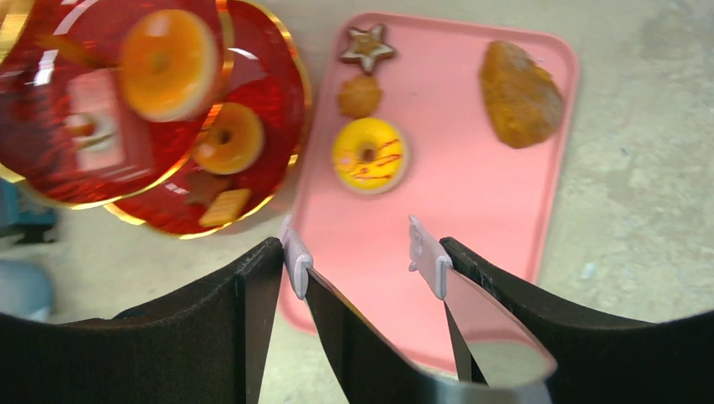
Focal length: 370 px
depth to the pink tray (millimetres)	327
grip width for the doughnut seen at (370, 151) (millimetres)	66
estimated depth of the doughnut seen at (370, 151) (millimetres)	321
